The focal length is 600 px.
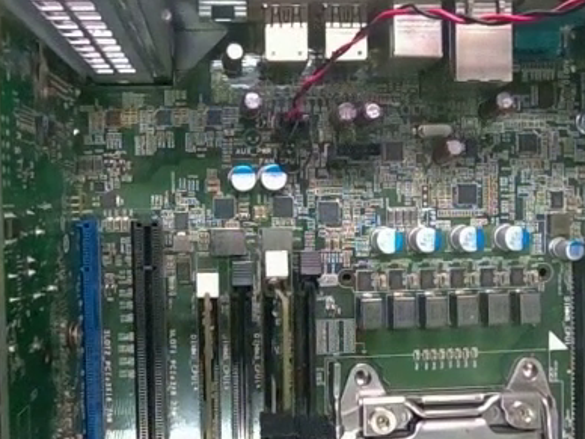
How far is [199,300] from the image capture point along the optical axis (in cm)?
18.2

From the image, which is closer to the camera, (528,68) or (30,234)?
(30,234)

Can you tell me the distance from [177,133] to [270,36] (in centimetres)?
4.2

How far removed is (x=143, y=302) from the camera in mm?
184

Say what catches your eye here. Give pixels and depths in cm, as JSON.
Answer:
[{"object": "processor socket", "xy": [454, 430], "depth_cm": 19.5}]

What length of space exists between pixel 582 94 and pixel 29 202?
17.7 centimetres

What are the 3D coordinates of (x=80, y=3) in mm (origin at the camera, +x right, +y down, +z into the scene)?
(-40, -41, 111)

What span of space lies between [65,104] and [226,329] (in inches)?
3.29

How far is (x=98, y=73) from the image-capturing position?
0.558 feet

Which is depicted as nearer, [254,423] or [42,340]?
[42,340]

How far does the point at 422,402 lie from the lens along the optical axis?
0.195 metres

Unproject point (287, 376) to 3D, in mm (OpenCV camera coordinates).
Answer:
(-2, 50, 191)

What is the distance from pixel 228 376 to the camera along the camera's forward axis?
0.622ft

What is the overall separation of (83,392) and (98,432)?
2.0cm

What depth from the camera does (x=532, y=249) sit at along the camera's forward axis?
0.203 m

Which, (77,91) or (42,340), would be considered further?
(77,91)

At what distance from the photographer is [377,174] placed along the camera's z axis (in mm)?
196

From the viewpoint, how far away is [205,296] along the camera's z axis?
0.560 feet
